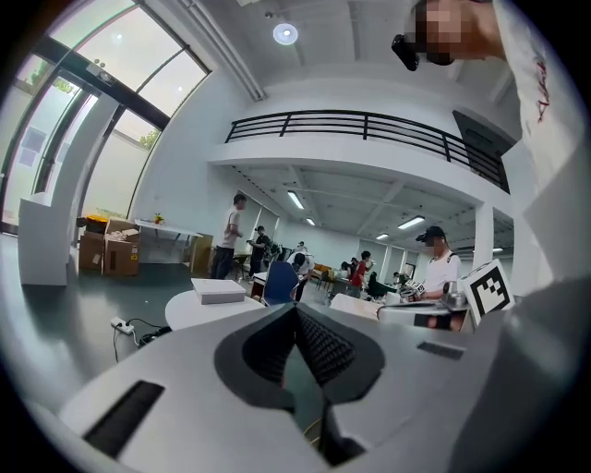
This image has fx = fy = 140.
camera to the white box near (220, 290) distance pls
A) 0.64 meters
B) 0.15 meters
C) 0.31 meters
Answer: A)
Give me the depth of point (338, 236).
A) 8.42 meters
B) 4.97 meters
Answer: B)
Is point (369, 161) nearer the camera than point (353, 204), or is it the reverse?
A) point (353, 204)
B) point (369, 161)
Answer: B)
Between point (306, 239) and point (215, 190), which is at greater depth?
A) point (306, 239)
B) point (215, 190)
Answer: A)
